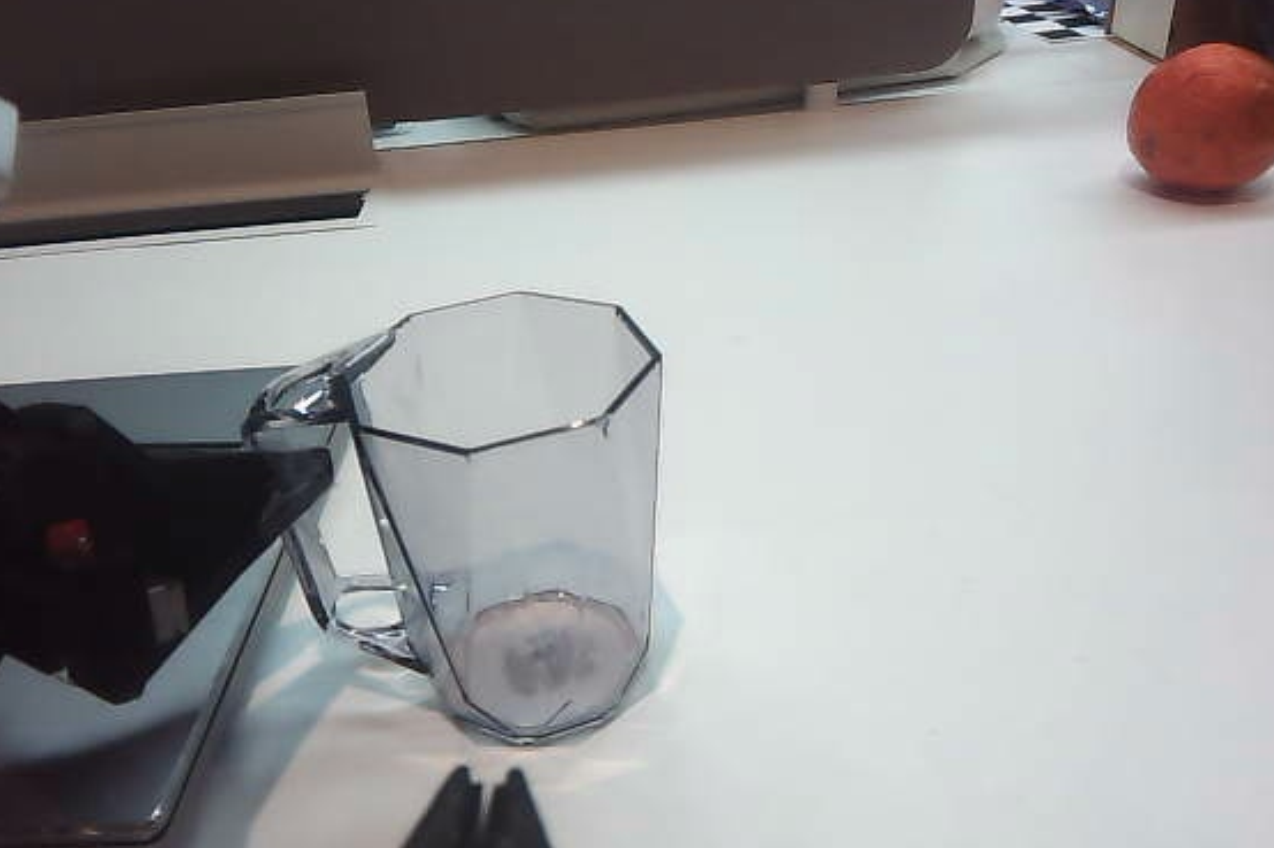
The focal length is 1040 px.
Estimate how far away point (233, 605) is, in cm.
32.1
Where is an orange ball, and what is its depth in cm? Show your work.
Location: (1210, 120)
Endpoints: (1159, 66), (1263, 170)
Span in pixels = sqrt((1263 - 1159)**2 + (170 - 66)**2) = 147 px
Real span ~ 7.6 cm
Depth = focal length * real span / span in pixels = 1040 * 7.6 / 147 = 53.8 cm
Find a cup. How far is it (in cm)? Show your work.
Location: (500, 414)
Endpoints: (440, 694), (456, 306)
Span in pixels = sqrt((456 - 440)**2 + (694 - 306)**2) = 388 px
Real span ~ 10.6 cm
Depth = focal length * real span / span in pixels = 1040 * 10.6 / 388 = 28.4 cm
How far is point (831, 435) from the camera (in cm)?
40.3
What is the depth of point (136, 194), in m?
0.728
